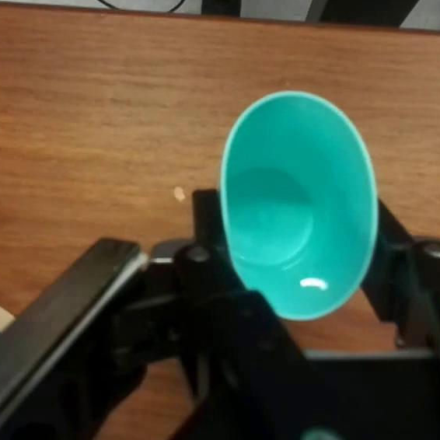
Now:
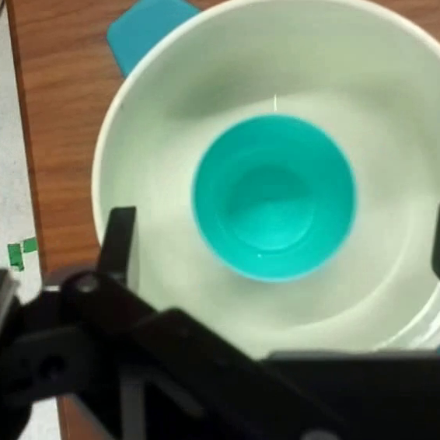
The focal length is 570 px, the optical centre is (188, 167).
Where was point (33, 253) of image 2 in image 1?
out of view
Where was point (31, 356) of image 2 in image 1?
on the gripper
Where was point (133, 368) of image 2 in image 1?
on the gripper
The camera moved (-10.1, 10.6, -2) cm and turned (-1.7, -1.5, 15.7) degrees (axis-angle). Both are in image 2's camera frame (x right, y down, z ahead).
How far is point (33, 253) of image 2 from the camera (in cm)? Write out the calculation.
In image 1: out of view, so can't triangulate
Depth by eye ≈ 101.5 cm
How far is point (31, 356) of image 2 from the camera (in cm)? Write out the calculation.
In image 1: it moves with the camera, so can't triangulate
Depth by eye ≈ 11.0 cm
